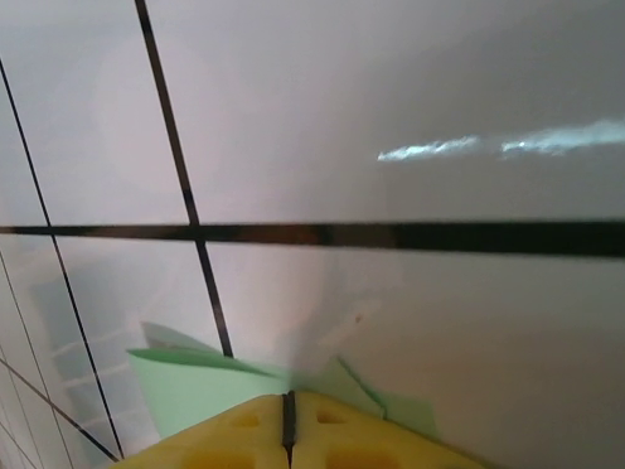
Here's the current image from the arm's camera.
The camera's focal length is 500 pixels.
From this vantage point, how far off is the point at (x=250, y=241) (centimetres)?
about 9.0 centimetres
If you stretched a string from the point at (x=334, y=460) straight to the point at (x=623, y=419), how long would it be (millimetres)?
about 36 millimetres
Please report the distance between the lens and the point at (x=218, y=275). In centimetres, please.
about 10.2 centimetres
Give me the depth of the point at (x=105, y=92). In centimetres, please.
about 11.3 centimetres
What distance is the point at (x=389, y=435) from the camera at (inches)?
about 2.9 inches
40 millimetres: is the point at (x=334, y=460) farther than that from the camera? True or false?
true
